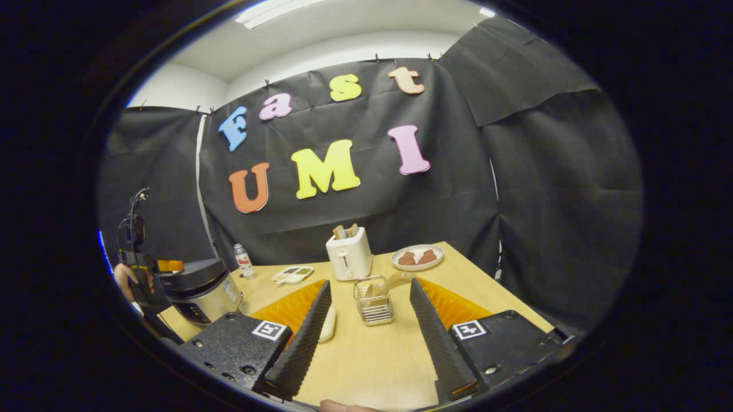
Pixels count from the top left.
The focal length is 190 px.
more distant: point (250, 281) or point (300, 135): point (300, 135)
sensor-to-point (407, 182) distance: 918 mm
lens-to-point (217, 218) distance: 924 mm
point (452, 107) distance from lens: 852 mm
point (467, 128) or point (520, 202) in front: point (520, 202)
